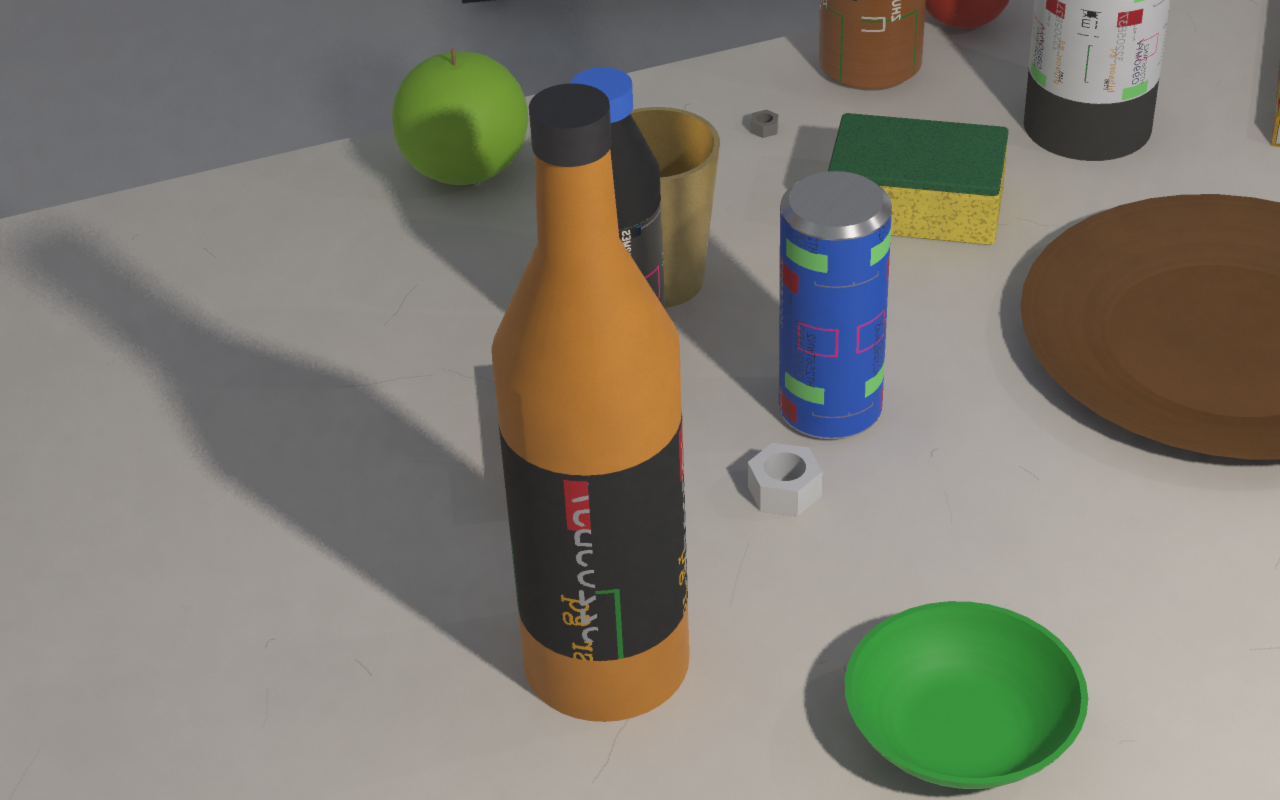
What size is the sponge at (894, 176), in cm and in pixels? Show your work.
True span ≈ 9.7 cm
Endpoints: (828, 170), (1003, 186)
Apparent span = √((1003 − 828)² + (186 − 170)²) = 176 px
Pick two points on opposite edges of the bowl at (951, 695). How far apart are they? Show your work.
True span ≈ 10.4 cm
Endpoints: (845, 695), (1087, 695)
Apparent span = 1087 − 845 = 242 px
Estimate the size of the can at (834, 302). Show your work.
True span ≈ 13.9 cm
Endpoints: (833, 439), (836, 171)
Apparent span = √((836 − 833)² + (439 − 171)²) = 268 px
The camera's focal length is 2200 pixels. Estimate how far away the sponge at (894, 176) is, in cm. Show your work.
Depth = focal length × true span / apparent span = 2200 × 9.7 / 176 = 121.2 cm
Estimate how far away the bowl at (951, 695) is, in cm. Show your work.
Depth = focal length × true span / apparent span = 2200 × 10.4 / 242 = 94.5 cm
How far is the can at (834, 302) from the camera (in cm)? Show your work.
Depth = focal length × true span / apparent span = 2200 × 13.9 / 268 = 114.1 cm
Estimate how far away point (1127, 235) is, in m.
1.213
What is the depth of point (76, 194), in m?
2.904
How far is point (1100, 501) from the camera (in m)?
1.074
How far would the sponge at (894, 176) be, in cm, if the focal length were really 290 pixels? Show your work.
Depth = focal length × true span / apparent span = 290 × 9.7 / 176 = 16.0 cm
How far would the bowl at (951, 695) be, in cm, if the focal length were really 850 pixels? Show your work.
Depth = focal length × true span / apparent span = 850 × 10.4 / 242 = 36.5 cm
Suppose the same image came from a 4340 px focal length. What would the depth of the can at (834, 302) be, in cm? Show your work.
Depth = focal length × true span / apparent span = 4340 × 13.9 / 268 = 225.1 cm
